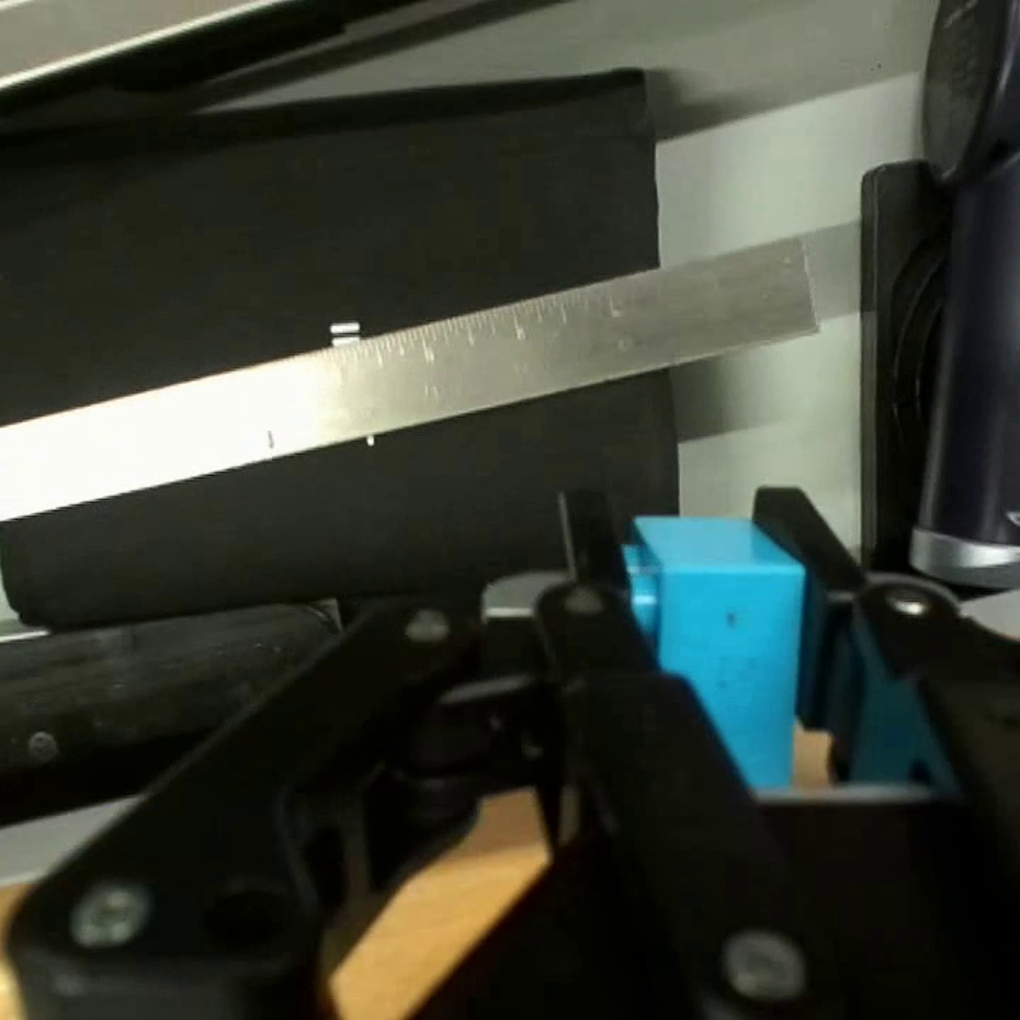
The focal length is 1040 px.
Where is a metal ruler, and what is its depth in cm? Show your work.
Location: (299, 407)
Edges: (285, 359), (306, 451)
Size in pixels = √((306 − 285)² + (451 − 359)²) = 94 px
Real size ≈ 2.7 cm
Distance from the camera = focal length × real size ÷ size in pixels = 1040 × 2.7 ÷ 94 = 29.9 cm
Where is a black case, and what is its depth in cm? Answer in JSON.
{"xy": [299, 220], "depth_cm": 29.3}
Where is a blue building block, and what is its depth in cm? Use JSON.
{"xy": [733, 652], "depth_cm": 14.1}
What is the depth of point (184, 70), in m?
0.28
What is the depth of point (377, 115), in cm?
28.8
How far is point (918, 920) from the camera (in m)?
0.08
